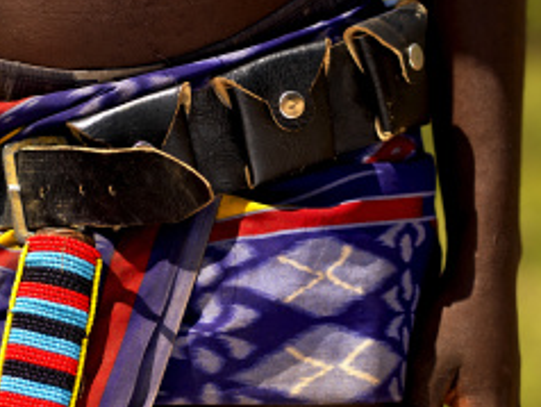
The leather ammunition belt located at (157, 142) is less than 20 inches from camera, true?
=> no
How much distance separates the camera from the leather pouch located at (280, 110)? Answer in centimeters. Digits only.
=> 134.8
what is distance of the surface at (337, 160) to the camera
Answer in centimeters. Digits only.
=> 138.7
